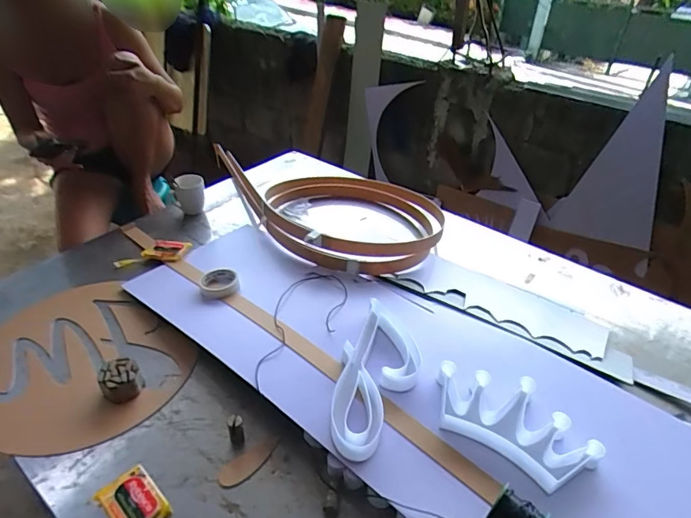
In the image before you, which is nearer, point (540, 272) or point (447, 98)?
point (540, 272)

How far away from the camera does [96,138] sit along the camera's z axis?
1253 millimetres

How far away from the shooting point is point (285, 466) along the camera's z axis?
78.5 cm

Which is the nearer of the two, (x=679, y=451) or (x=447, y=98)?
(x=679, y=451)

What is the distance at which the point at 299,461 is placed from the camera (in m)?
0.791

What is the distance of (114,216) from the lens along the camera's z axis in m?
1.433

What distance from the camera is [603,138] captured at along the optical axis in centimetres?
168.5

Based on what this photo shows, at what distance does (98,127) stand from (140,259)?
0.392m

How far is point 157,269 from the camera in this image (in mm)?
1143

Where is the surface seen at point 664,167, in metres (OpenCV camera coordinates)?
(1.121, -0.322, 1.614)

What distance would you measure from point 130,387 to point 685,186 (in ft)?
5.907

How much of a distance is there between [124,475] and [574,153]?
5.968ft

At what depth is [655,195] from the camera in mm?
1663

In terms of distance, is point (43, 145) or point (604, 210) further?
point (604, 210)

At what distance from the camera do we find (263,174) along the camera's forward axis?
1703 millimetres

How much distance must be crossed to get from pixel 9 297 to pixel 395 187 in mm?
1066

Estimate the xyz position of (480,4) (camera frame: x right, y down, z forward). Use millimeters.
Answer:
(558, -1055, 1902)

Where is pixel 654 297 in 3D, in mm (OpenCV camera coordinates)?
(786, 97, 1170)

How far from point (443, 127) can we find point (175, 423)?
1710 mm

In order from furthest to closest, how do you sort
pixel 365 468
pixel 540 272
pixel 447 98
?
1. pixel 447 98
2. pixel 540 272
3. pixel 365 468

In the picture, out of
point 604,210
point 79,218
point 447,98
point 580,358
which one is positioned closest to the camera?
point 580,358

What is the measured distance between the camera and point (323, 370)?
86.8 cm

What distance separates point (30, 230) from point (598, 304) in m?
2.513
